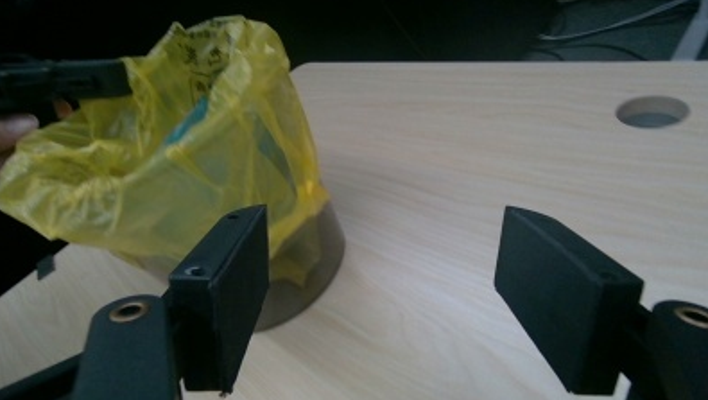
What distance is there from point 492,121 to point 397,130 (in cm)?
10.5

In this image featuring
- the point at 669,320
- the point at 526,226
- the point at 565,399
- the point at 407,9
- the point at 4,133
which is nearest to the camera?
the point at 669,320

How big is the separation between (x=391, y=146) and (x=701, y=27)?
65.46 inches

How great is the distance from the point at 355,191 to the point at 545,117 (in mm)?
197

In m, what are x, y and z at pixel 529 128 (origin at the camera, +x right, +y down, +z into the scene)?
(0.168, -0.069, 0.375)

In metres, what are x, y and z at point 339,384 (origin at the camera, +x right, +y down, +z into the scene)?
(-0.009, 0.119, 0.249)

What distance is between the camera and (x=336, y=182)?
1.362 ft

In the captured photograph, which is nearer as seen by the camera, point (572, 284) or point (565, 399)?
point (572, 284)

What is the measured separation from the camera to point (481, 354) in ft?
0.77

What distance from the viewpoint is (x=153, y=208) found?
0.663 feet

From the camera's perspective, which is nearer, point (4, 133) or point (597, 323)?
point (597, 323)

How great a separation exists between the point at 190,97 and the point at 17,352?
330mm

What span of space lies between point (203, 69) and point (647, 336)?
0.31 metres

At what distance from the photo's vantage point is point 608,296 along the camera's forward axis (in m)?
0.07

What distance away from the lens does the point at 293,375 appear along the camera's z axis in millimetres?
265

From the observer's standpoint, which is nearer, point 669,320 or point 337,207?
point 669,320

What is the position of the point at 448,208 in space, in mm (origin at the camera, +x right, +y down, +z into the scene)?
(80, 8, 333)

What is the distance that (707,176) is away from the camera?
274 millimetres

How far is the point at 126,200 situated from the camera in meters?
0.20

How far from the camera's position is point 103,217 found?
201 mm

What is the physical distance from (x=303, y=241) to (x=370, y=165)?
0.531ft

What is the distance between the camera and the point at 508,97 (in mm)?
425

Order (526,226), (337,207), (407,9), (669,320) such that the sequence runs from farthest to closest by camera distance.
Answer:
(407,9) → (337,207) → (526,226) → (669,320)
